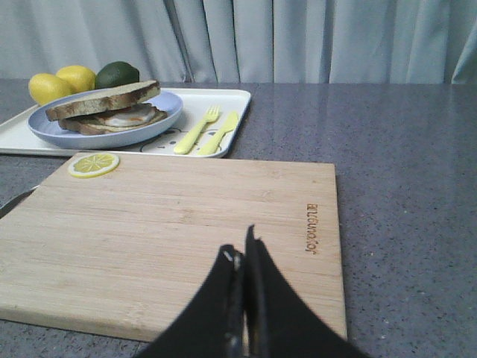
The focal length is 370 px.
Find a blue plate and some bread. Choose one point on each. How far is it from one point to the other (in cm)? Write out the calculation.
Blue plate: at (58, 139), depth: about 47.9 cm
Bread: at (120, 97), depth: about 48.6 cm
Difference in the image plane: about 9.6 cm
Depth difference = 48.6 - 47.9 = 0.7 cm
Straight-line distance = sqrt(difference in the image plane^2 + depth difference^2) = sqrt(9.6^2 + 0.7^2) = 9.6 cm
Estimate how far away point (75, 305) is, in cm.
27.0
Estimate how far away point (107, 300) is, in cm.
27.2
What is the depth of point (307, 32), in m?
0.709
